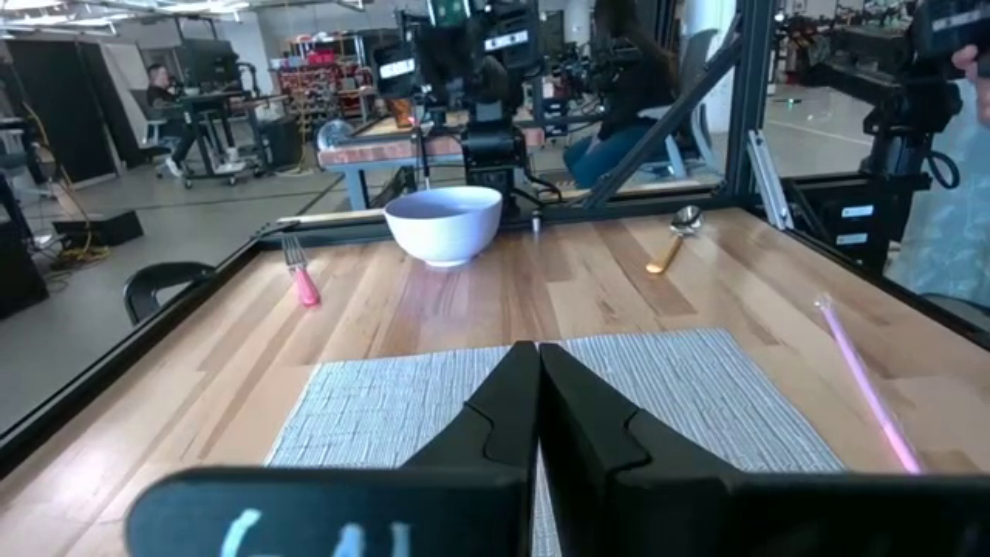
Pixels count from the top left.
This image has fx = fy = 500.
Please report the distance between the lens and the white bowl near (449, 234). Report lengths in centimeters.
54.8
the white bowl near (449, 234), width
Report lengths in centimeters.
12.0
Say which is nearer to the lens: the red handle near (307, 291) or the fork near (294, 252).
red handle
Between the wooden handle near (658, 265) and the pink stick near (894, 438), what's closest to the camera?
pink stick
